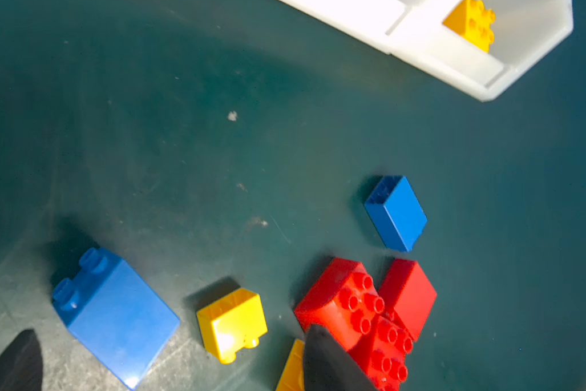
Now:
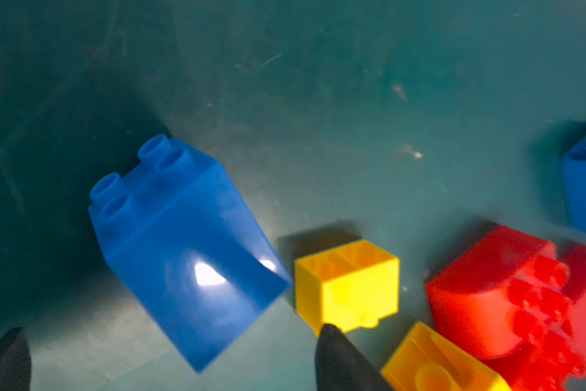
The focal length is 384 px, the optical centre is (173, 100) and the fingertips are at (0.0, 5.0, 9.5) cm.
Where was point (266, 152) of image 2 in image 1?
[163, 243]
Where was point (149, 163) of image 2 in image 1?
[86, 267]
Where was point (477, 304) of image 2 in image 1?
[324, 314]
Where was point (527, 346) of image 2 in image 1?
[365, 337]
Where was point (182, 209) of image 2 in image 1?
[108, 292]
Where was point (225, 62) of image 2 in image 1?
[126, 194]
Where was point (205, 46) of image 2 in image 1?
[112, 187]
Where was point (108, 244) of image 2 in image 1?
[67, 323]
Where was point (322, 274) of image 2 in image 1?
[211, 316]
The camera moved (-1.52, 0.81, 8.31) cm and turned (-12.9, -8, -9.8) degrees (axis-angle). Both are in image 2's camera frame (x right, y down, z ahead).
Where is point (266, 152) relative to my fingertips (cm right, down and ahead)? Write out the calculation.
Same point in image 1: (163, 243)
Lens distortion: small
Corrected for the turn = (163, 243) rotated by (12.9, 8, 9.8) degrees = (200, 152)
Disparity in x = 200 - 266 = -66 px
Pixels from centre = 200 - 173 = 27 px
Depth = (focal length * move right - pixels from centre * move ahead) / disparity = (384 * (-1.52) - 27 * 8.31) / (-66) = (-583.68 - 224.37) / (-66) = -808.05 / (-66) = 12.2 cm
Right of the camera = (x - centre x) * depth / focal length = (266 - 173) * 12.2 / 384 = 3.0 cm
Down from the camera = (y - centre y) * depth / focal length = (152 - 100) * 12.2 / 384 = 1.7 cm
Offset = (right, down, depth) - fingertips = (3.0, 1.7, 12.2) - (0.0, 5.0, 9.5) = (3.0, -3.3, 2.7) cm
Would the fingertips close on that exact spot? no
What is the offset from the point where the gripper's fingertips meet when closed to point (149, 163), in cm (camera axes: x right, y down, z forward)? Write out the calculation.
Same point in image 1: (86, 267)
Lens distortion: small, but non-square pixels can throw off triangulation
Depth by eye: about 10.0 cm
Right of the camera = (x - centre x) * depth / focal length = (149 - 173) * 10.0 / 384 = -0.6 cm
Down from the camera = (y - centre y) * depth / focal length = (163 - 100) * 10.0 / 384 = 1.6 cm
Offset = (right, down, depth) - fingertips = (-0.6, 1.6, 10.0) - (0.0, 5.0, 9.5) = (-0.6, -3.4, 0.5) cm
Would the fingertips close on that exact spot? no
